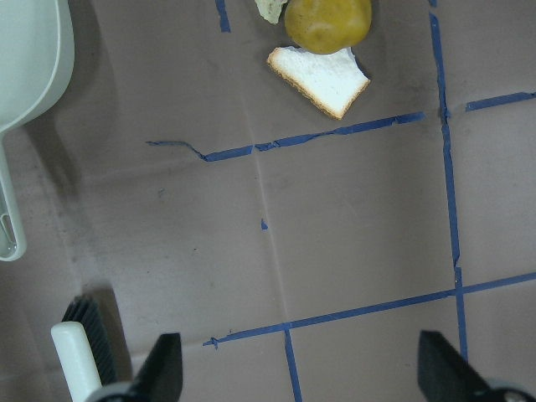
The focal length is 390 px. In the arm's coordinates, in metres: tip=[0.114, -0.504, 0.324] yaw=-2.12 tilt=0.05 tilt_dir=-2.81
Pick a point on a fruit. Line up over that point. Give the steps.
Fruit: at (324, 27)
Spot straight below the gripper: (268, 209)
Gap right in the picture ≈ 0.058 m
Gap up in the picture ≈ 0.197 m
Picture right, in the arm's axes = (cos(yaw), sin(yaw)) = (cos(-2.12), sin(-2.12)) = (-0.522, -0.853)
Picture up, in the arm's axes = (-sin(yaw), cos(yaw)) = (0.853, -0.522)
Move = gap right * picture right + gap up * picture up = 0.058 * (-0.522, -0.853) + 0.197 * (0.853, -0.522) = (0.138, -0.152) m
Goal = tip + move = (0.114, -0.504) + (0.138, -0.152) = (0.252, -0.656) m
Distance to move = sqrt(0.138^2 + (-0.152)^2) = 0.205 m
Lined up to begin with (within 0.02 m)? 0.205 >= 0.02, so no
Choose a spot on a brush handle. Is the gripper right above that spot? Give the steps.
Brush handle: at (71, 342)
Spot straight below the gripper: (268, 209)
Gap right in the picture ≈ -0.232 m
Gap up in the picture ≈ -0.142 m
Picture right, in the arm's axes = (cos(yaw), sin(yaw)) = (cos(-2.12), sin(-2.12)) = (-0.522, -0.853)
Picture up, in the arm's axes = (-sin(yaw), cos(yaw)) = (0.853, -0.522)
Move = gap right * picture right + gap up * picture up = -0.232 * (-0.522, -0.853) + (-0.142) * (0.853, -0.522) = (0.000, 0.272) m
Goal = tip + move = (0.114, -0.504) + (0.000, 0.272) = (0.114, -0.232) m
Distance to move = sqrt(0.000^2 + 0.272^2) = 0.272 m
Lined up (within 0.02 m)? 0.272 >= 0.02, so no
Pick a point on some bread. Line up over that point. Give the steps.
Bread: at (332, 79)
Spot straight below the gripper: (268, 209)
Gap right in the picture ≈ 0.074 m
Gap up in the picture ≈ 0.152 m
Picture right, in the arm's axes = (cos(yaw), sin(yaw)) = (cos(-2.12), sin(-2.12)) = (-0.522, -0.853)
Picture up, in the arm's axes = (-sin(yaw), cos(yaw)) = (0.853, -0.522)
Move = gap right * picture right + gap up * picture up = 0.074 * (-0.522, -0.853) + 0.152 * (0.853, -0.522) = (0.091, -0.142) m
Goal = tip + move = (0.114, -0.504) + (0.091, -0.142) = (0.205, -0.646) m
Distance to move = sqrt(0.091^2 + (-0.142)^2) = 0.169 m
Lined up to begin with (within 0.02 m)? 0.169 >= 0.02, so no
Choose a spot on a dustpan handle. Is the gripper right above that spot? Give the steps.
Dustpan handle: at (12, 234)
Spot straight below the gripper: (268, 209)
Gap right in the picture ≈ -0.273 m
Gap up in the picture ≈ -0.008 m
Picture right, in the arm's axes = (cos(yaw), sin(yaw)) = (cos(-2.12), sin(-2.12)) = (-0.522, -0.853)
Picture up, in the arm's axes = (-sin(yaw), cos(yaw)) = (0.853, -0.522)
Move = gap right * picture right + gap up * picture up = -0.273 * (-0.522, -0.853) + (-0.008) * (0.853, -0.522) = (0.136, 0.237) m
Goal = tip + move = (0.114, -0.504) + (0.136, 0.237) = (0.250, -0.267) m
Distance to move = sqrt(0.136^2 + 0.237^2) = 0.273 m
Lined up (within 0.02 m)? 0.273 >= 0.02, so no
